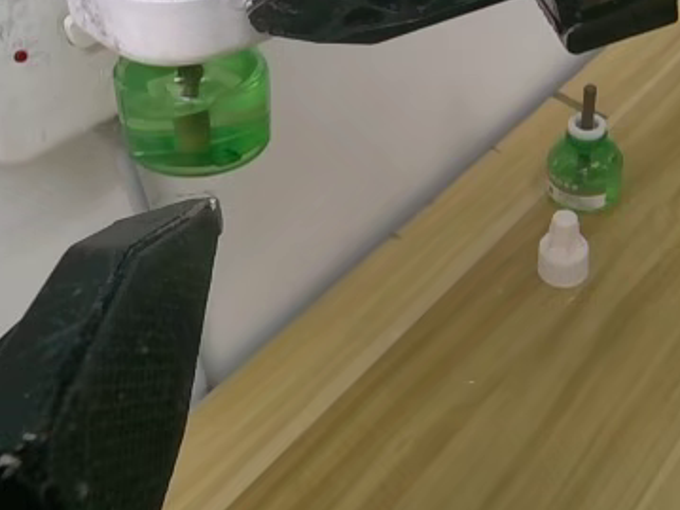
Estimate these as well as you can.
The physical width of the green liquid bottle located at (194, 109) comes out to four centimetres.
The white cap located at (563, 253) sits forty centimetres from the camera.
Comparing the wick located at (588, 105) and the green liquid bottle located at (194, 109), the smaller distance from the camera belongs to the green liquid bottle.
